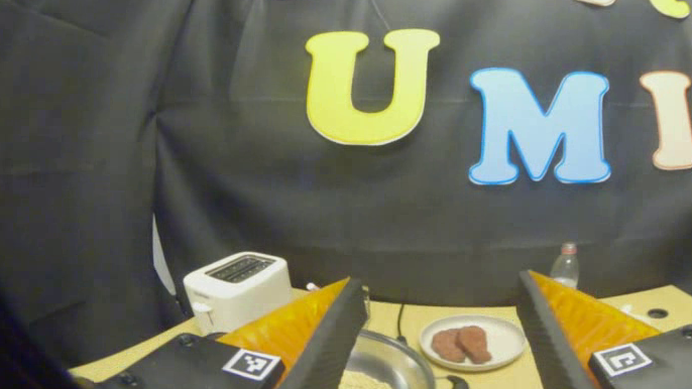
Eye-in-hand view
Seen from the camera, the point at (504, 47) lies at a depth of 670 mm.
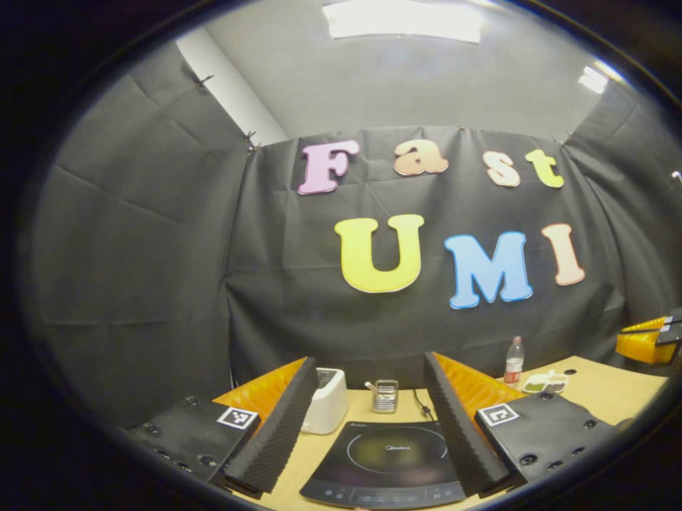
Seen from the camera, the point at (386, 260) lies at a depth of 882 mm.
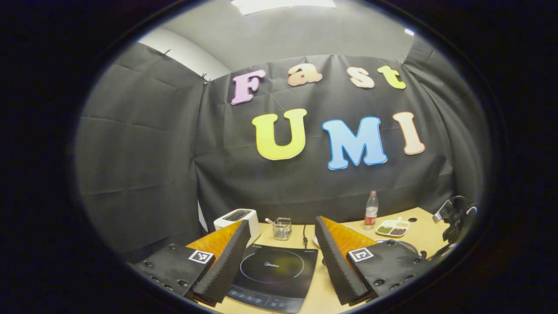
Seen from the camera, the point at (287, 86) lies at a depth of 877 mm.
